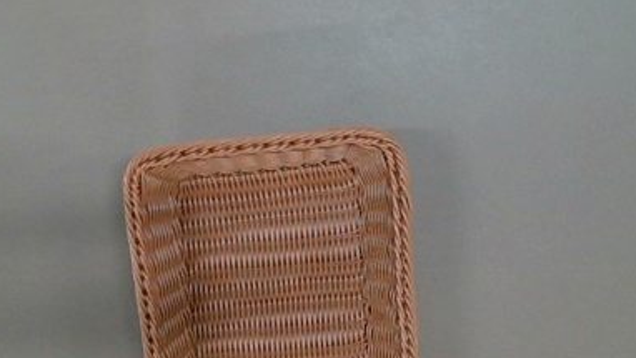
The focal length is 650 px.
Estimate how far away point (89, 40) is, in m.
0.597
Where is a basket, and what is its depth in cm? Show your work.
Location: (272, 240)
Edge pixels: (143, 331), (414, 307)
Span in the image = √((414 − 143)² + (331 − 307)²) = 272 px
Physical span ≈ 24.1 cm
Distance from the camera = focal length × physical span ÷ span in the image = 650 × 24.1 ÷ 272 = 57.6 cm
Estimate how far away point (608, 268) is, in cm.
61.6
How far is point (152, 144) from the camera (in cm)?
61.2
